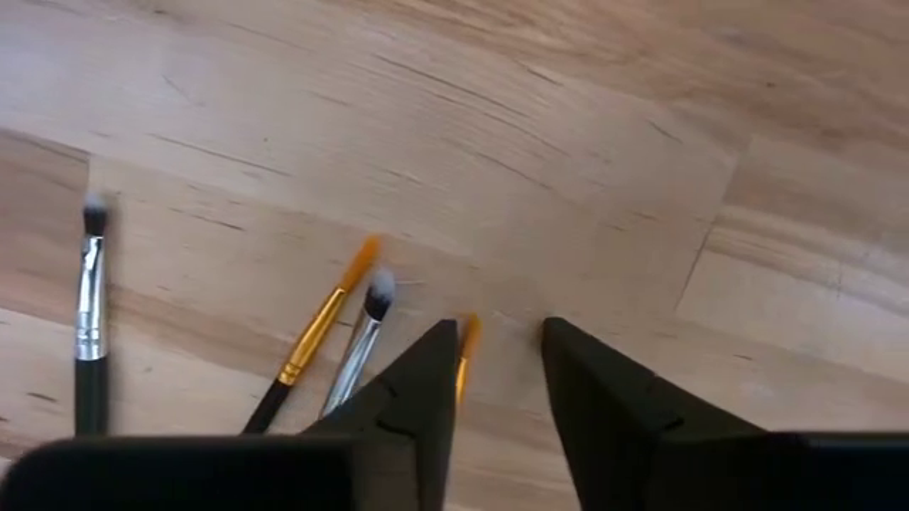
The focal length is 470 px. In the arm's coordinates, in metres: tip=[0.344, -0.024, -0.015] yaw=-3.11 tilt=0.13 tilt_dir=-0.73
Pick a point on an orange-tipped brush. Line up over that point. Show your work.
Orange-tipped brush: at (475, 325)
Where the gripper would land: (510, 333)
Offset right in the picture ≈ -0.009 m
Offset up in the picture ≈ 0.001 m
Picture right, in the arm's axes = (cos(yaw), sin(yaw)) = (cos(-3.11), sin(-3.11)) = (-1.000, -0.032)
Picture up, in the arm's axes = (-sin(yaw), cos(yaw)) = (0.032, -1.000)
Move = offset right × picture right + offset up × picture up = -0.009 × (-1.000, -0.032) + 0.001 × (0.032, -1.000) = (0.009, -0.001) m
New position = tip + move = (0.344, -0.024) + (0.009, -0.001) = (0.353, -0.025) m
Distance to move = √(0.009² + (-0.001)²) = 0.009 m
Lined up before the move (within 0.02 m)? 0.009 < 0.02, so yes
